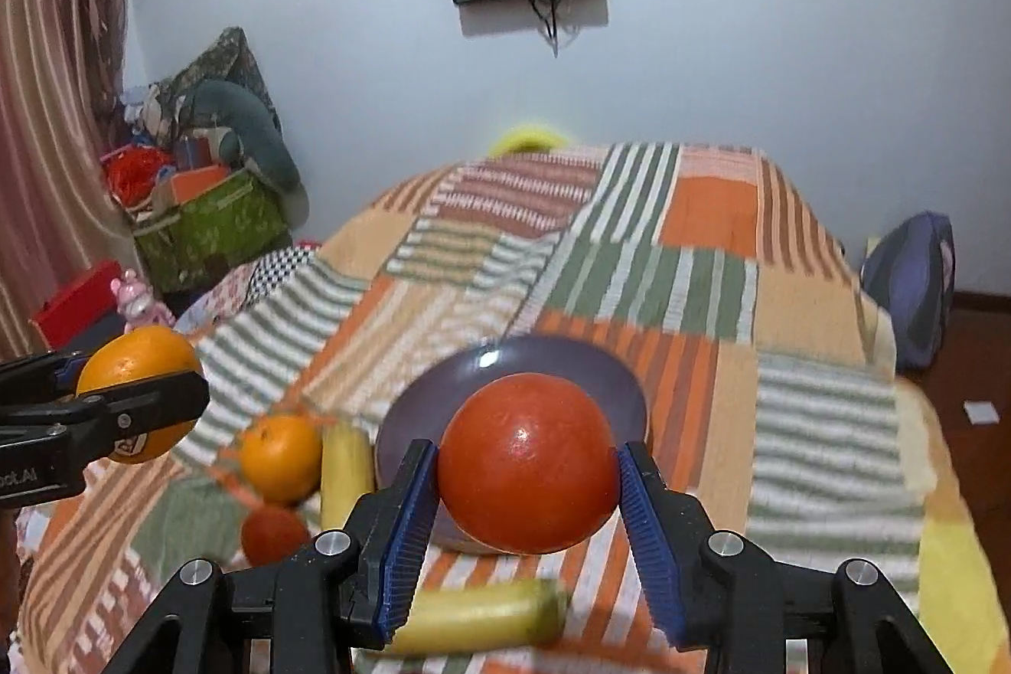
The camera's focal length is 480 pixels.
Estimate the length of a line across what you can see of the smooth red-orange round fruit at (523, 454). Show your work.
Physical span ≈ 4.2 cm
Edges: (507, 376), (543, 552)
Apparent span = √((543 − 507)² + (552 − 376)²) = 180 px
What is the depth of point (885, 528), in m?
0.208
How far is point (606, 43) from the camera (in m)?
1.079
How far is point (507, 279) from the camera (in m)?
0.483
